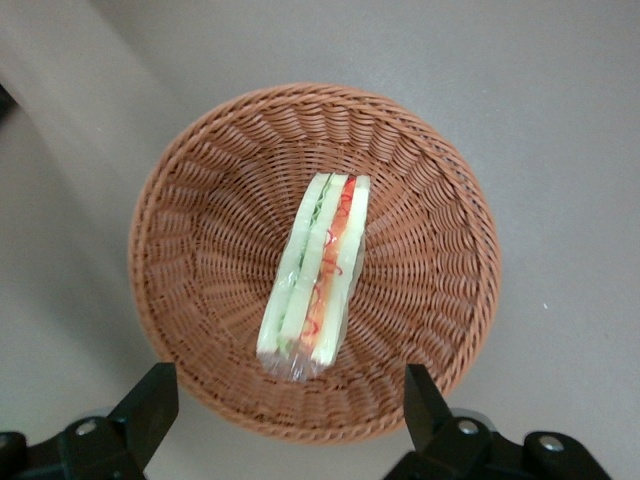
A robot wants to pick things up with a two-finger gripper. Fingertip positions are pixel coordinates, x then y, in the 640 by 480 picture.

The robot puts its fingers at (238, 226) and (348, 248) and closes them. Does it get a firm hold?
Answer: No

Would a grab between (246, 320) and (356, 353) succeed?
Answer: Yes

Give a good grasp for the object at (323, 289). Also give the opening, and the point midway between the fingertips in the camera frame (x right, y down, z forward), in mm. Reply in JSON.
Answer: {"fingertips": [[250, 288], [369, 308]], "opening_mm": 81, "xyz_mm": [-9, 36, 259]}

